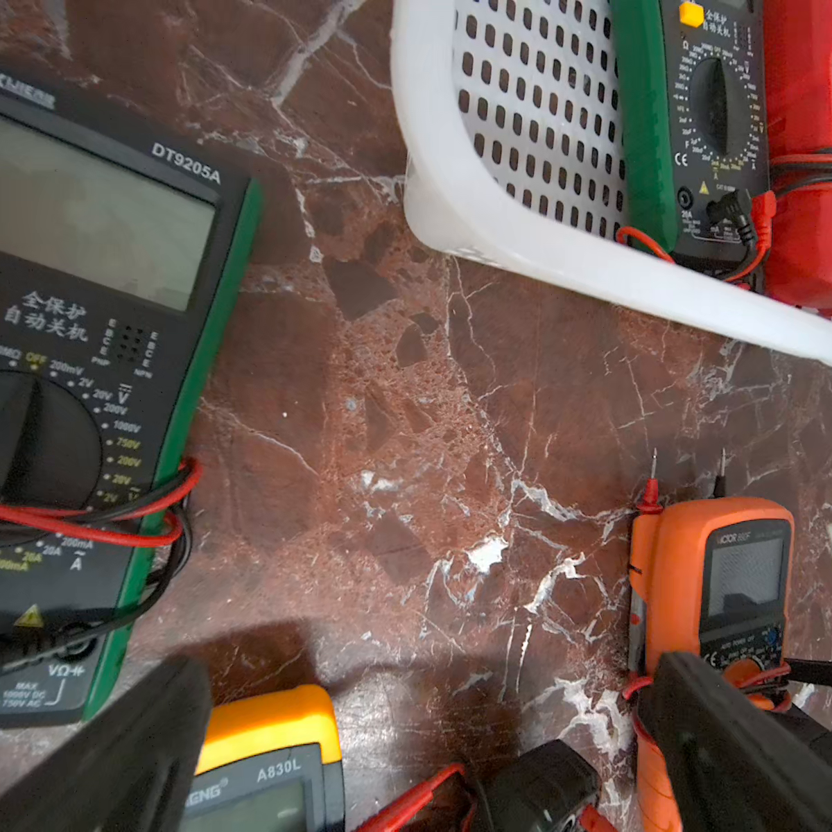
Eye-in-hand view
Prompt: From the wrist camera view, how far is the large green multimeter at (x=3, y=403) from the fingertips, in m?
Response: 0.129 m

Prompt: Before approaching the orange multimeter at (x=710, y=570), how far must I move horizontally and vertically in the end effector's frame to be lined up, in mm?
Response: right 136 mm / down 77 mm

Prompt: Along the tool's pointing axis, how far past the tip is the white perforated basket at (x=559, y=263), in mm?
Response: 50 mm

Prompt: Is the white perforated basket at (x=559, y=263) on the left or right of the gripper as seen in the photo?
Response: right

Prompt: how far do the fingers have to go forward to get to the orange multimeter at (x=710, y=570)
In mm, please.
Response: 107 mm

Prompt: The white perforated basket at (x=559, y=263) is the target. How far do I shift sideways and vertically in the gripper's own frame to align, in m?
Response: right 0.031 m / up 0.068 m

